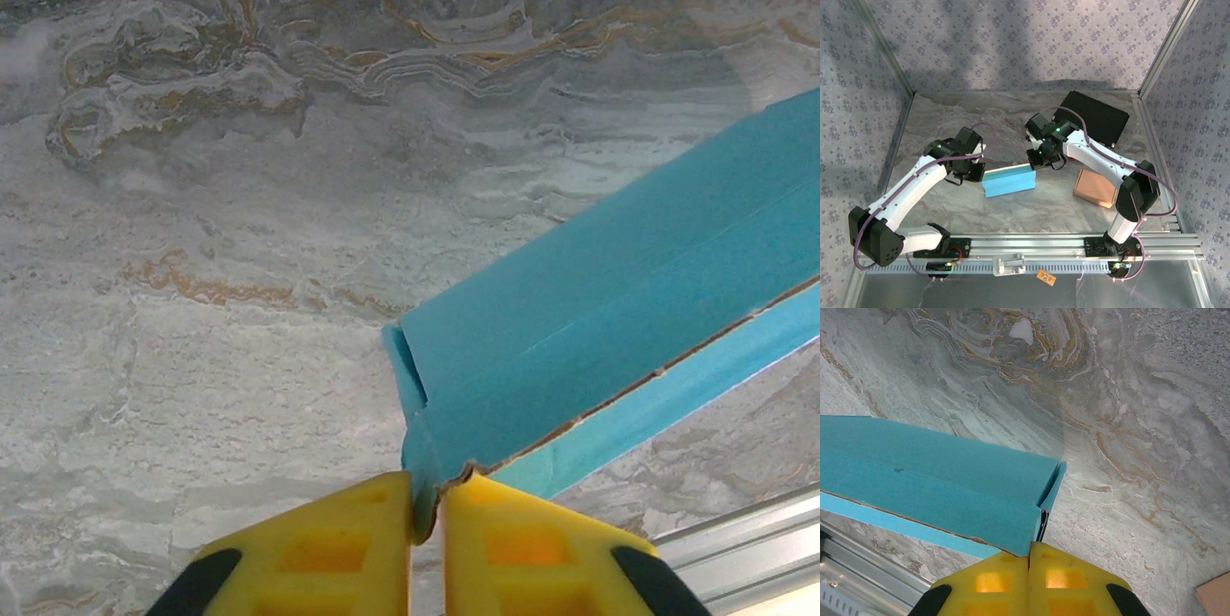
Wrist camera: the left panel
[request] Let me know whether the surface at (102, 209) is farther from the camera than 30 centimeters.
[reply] no
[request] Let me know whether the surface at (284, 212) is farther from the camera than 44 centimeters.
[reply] no
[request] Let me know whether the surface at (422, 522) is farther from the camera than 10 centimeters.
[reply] no
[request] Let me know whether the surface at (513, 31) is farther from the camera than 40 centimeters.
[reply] no
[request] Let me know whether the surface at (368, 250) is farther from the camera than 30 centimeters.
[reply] no
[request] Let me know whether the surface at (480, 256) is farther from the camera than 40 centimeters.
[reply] no
